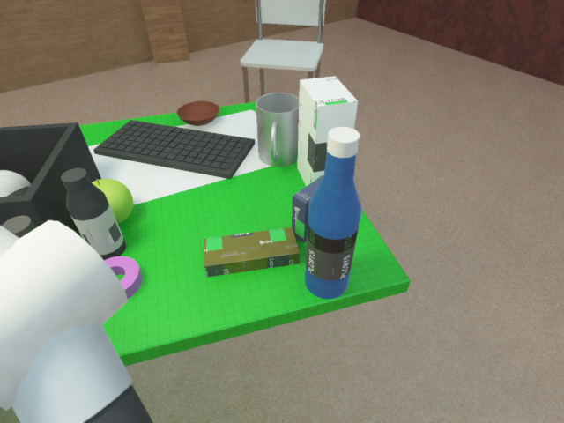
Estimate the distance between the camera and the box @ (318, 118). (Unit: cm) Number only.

53.7

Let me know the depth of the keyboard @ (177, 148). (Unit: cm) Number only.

73.4

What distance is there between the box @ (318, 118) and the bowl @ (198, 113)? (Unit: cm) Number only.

42.6

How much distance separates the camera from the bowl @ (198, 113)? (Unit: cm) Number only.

86.7

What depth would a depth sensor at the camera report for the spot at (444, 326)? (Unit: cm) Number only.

133.4

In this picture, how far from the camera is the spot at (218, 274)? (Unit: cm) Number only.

51.4

